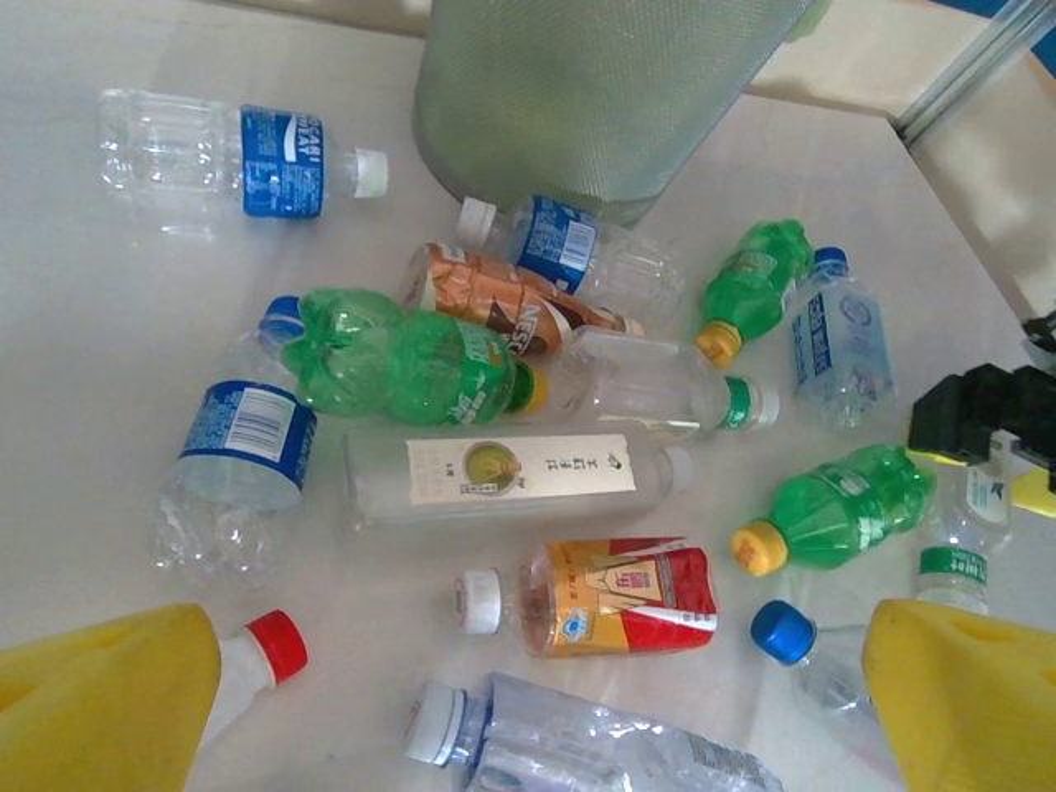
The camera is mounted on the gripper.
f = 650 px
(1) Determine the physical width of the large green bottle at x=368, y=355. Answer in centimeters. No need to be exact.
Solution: 5 cm
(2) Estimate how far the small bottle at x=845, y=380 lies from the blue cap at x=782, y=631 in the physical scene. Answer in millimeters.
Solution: 199 mm
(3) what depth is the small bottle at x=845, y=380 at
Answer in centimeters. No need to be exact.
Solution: 47 cm
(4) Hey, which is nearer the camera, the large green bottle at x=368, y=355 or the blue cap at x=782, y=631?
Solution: the large green bottle
